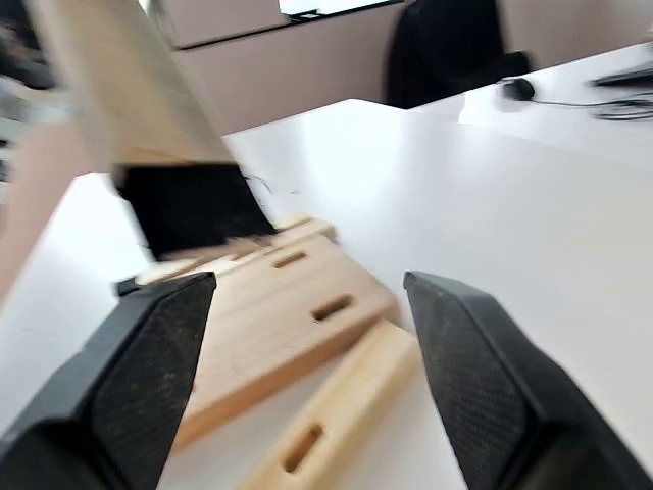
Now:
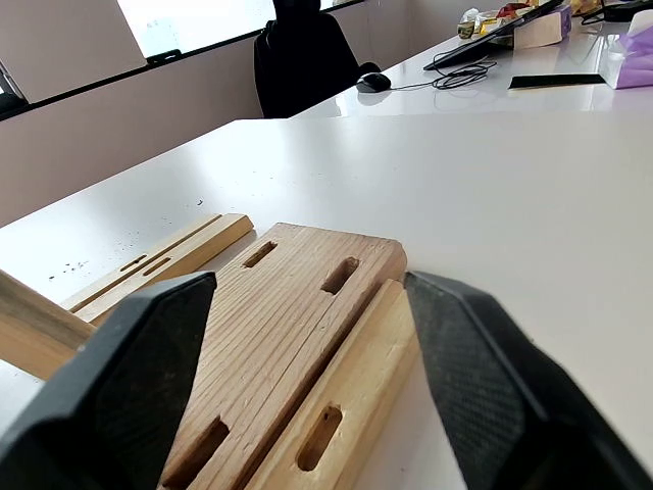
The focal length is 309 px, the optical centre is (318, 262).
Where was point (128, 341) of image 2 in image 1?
on the gripper
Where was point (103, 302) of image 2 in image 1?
hidden
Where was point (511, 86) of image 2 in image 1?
out of view
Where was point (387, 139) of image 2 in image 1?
[508, 170]
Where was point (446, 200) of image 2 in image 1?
[551, 278]
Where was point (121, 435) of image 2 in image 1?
on the gripper
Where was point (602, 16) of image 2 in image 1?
out of view
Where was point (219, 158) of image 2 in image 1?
[326, 144]
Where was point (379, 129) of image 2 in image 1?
[503, 153]
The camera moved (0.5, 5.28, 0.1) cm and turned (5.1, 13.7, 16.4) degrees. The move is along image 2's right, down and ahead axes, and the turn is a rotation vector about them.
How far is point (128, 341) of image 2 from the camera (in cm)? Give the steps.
Same point in image 1: it moves with the camera, so can't triangulate
Estimated depth ≈ 6.2 cm
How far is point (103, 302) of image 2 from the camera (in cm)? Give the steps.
Same point in image 1: hidden, so can't triangulate
Estimated depth ≈ 28.1 cm
